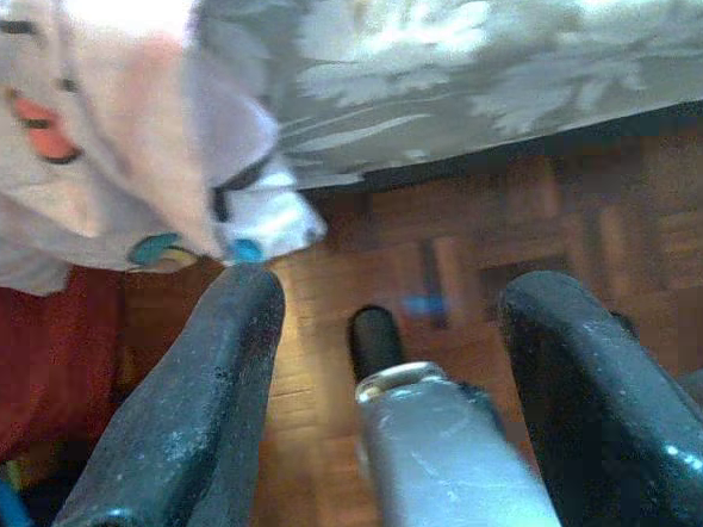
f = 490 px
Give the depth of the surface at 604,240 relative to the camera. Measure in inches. Roughly 27 in from the viewpoint.
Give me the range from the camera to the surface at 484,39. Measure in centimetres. Roughly 27 cm from the viewpoint.
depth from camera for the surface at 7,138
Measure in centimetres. The depth is 23 cm.
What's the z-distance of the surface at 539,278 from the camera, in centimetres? 9 cm, roughly.
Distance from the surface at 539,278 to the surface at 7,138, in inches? ~10 in
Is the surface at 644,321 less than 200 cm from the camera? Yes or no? yes
